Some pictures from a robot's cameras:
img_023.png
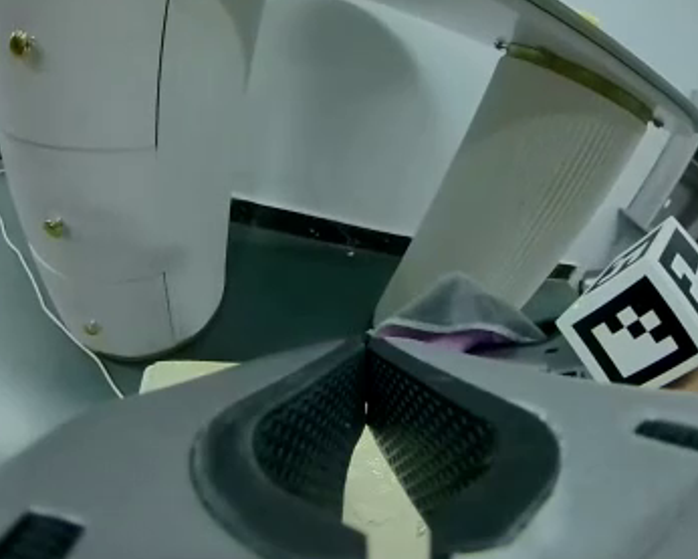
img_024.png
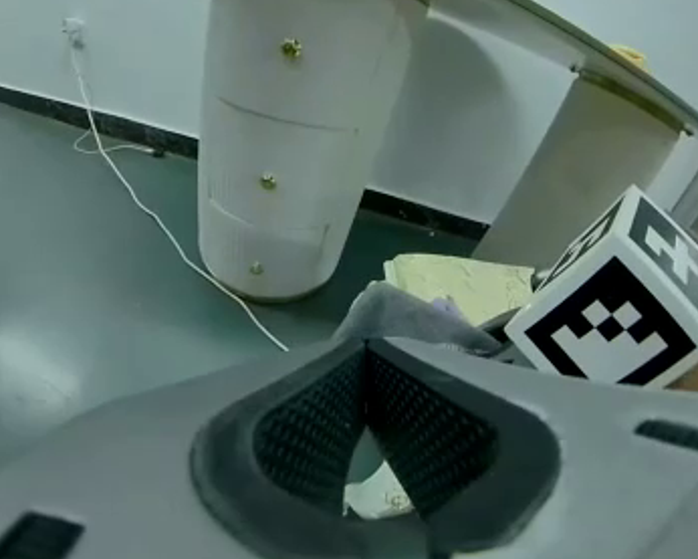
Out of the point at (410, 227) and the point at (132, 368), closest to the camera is the point at (132, 368).
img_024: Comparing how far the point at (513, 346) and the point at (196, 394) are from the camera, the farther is the point at (513, 346).
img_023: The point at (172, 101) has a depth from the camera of 27 centimetres.
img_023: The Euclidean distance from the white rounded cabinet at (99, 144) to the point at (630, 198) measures 169 centimetres.
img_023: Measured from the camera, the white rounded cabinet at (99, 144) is 26 centimetres away.
